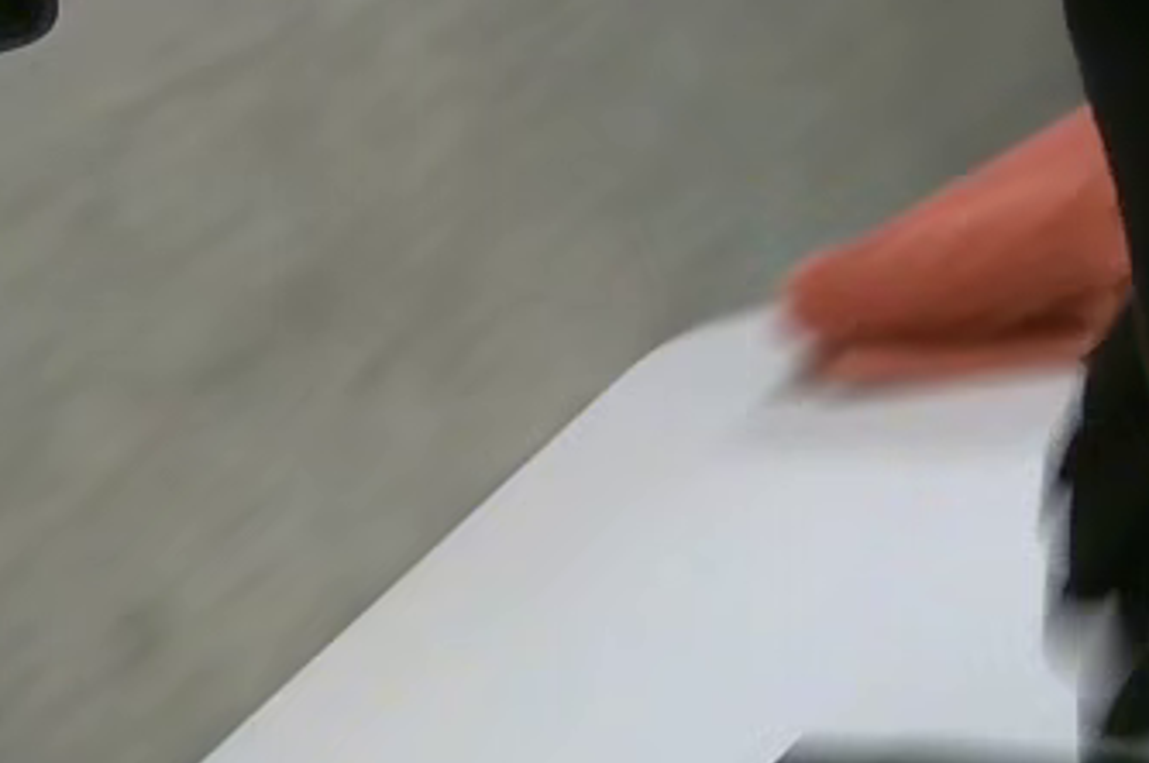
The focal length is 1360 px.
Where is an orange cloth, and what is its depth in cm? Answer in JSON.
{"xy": [1002, 273], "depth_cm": 58.6}
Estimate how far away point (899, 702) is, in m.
0.428
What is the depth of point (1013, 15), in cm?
144.5
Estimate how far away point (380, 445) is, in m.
0.787
